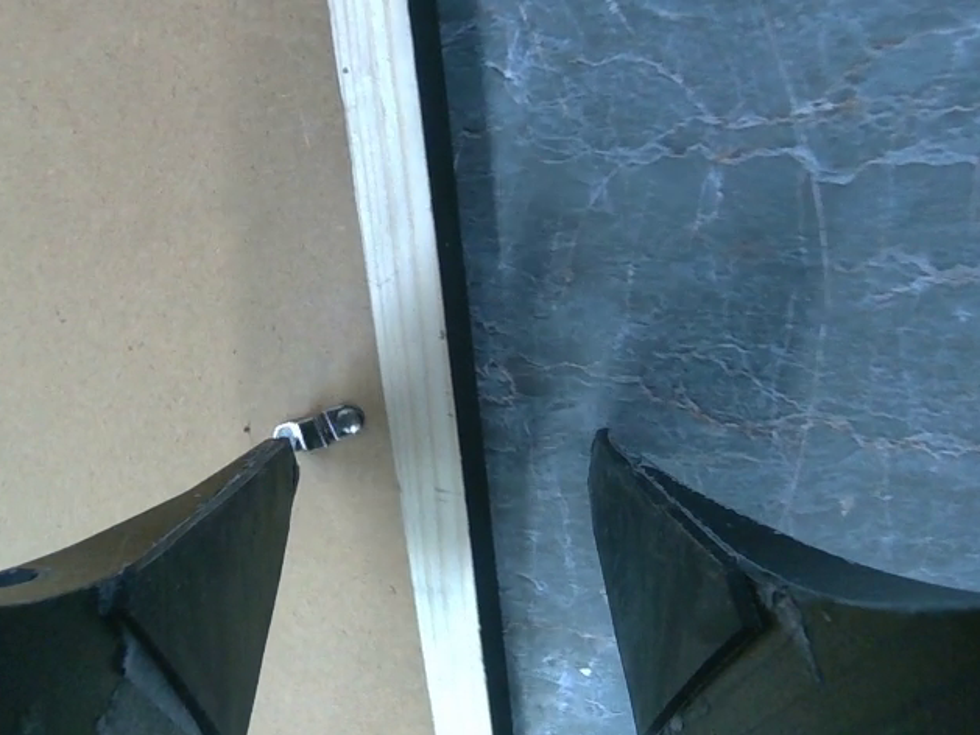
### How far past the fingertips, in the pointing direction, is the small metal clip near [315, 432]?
0.8 cm

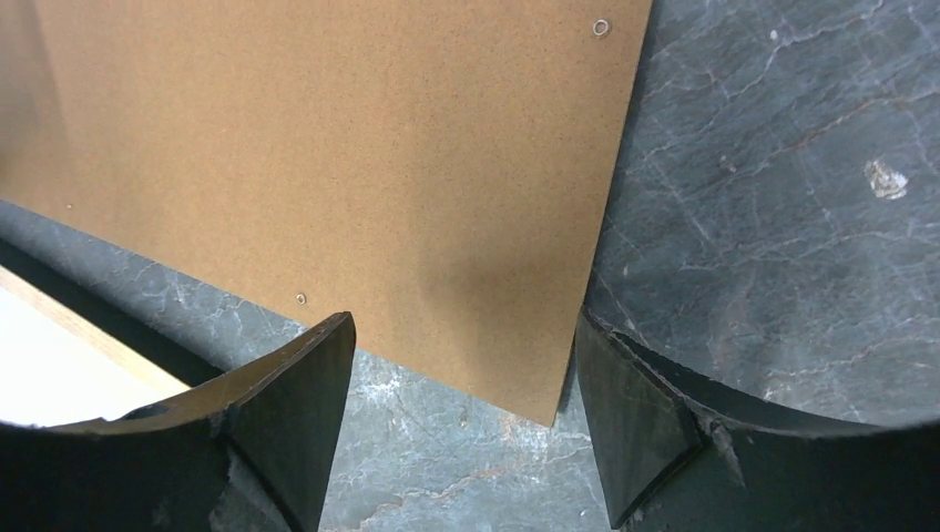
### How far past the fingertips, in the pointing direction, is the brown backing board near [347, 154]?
7.0 cm

